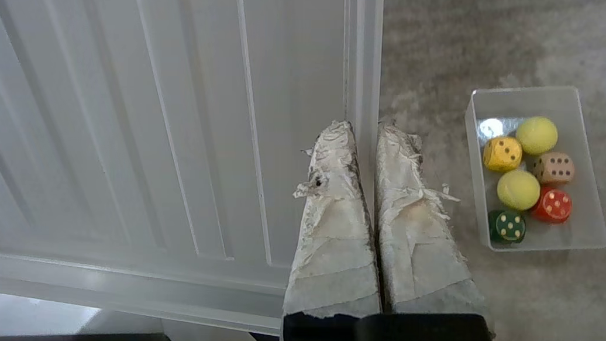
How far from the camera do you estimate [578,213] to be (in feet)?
1.89

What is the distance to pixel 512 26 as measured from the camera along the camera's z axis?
0.71 metres

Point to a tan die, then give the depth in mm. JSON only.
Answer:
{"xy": [554, 166], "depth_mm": 590}

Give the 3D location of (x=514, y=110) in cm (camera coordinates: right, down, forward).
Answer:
(36.0, -10.2, 61.6)

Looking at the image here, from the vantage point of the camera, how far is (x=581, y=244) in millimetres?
562

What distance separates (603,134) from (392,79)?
39.9 cm

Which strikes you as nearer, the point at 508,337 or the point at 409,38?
the point at 508,337

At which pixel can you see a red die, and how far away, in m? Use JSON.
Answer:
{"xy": [552, 205], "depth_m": 0.581}

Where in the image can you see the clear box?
[582,232]

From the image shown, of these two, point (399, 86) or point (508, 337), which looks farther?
point (399, 86)

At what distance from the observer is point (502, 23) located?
71.3cm

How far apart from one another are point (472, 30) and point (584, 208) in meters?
0.39

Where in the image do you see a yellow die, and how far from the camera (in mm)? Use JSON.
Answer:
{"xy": [502, 154], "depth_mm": 605}

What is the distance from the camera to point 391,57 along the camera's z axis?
2.404 ft

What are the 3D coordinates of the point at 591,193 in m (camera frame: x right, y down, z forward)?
(0.459, 0.037, 0.568)

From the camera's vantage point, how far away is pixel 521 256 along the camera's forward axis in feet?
2.03

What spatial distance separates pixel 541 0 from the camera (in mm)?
713

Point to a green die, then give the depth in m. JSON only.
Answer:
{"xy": [506, 226], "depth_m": 0.582}

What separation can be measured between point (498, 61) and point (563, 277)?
40.6 cm

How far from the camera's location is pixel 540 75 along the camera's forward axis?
680 millimetres

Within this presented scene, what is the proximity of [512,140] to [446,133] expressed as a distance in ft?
0.38
